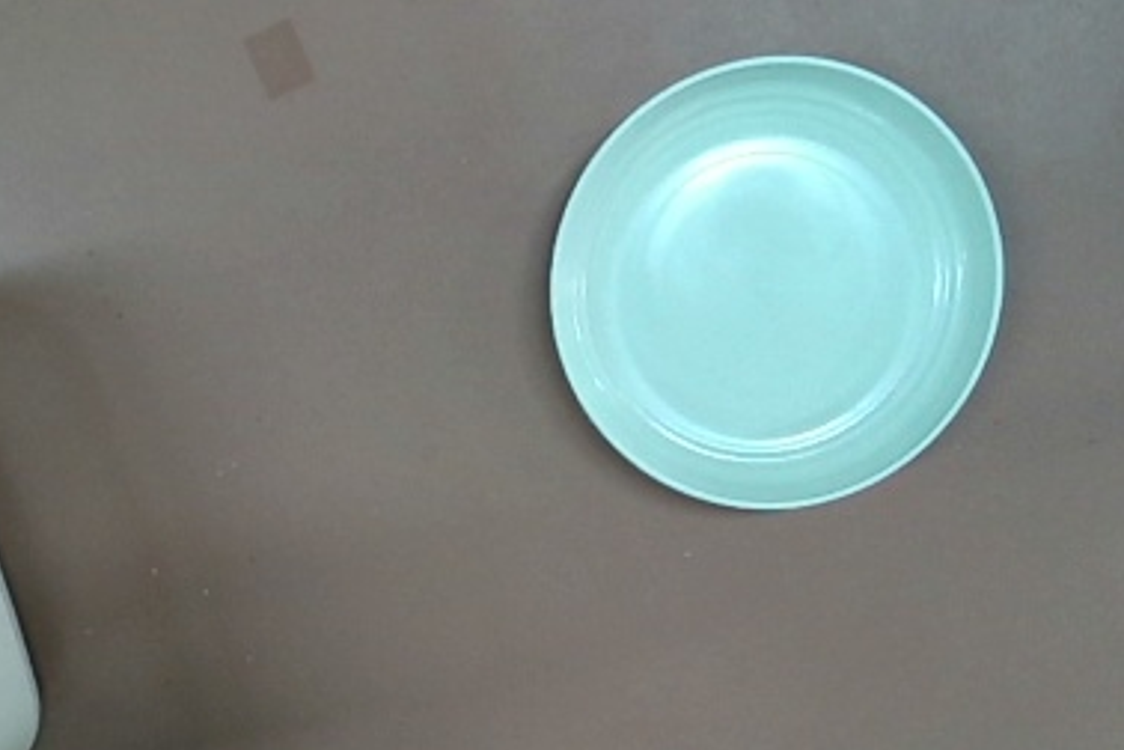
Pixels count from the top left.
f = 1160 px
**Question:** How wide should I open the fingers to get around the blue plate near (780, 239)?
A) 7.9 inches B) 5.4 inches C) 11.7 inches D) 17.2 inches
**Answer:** A

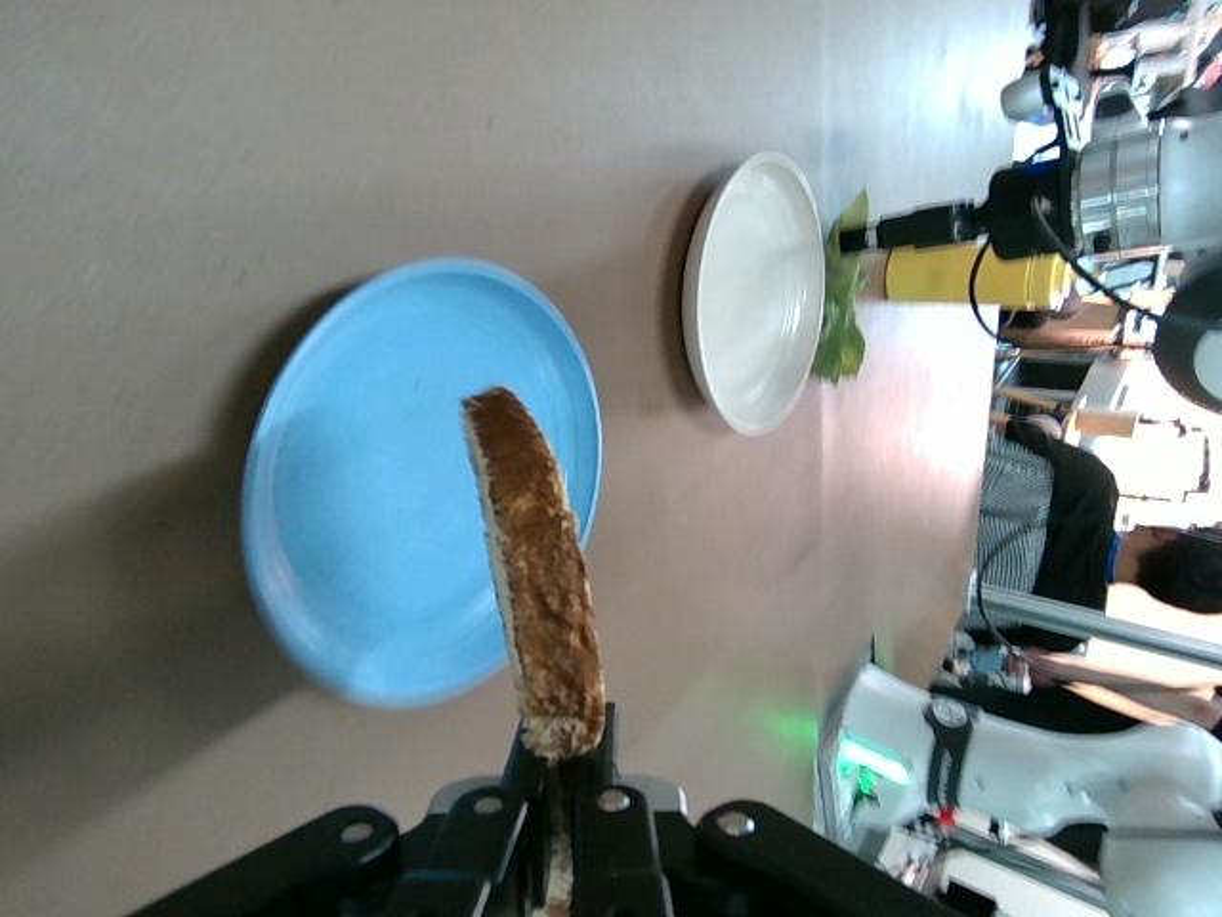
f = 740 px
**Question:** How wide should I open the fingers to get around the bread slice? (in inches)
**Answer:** 0.6 inches

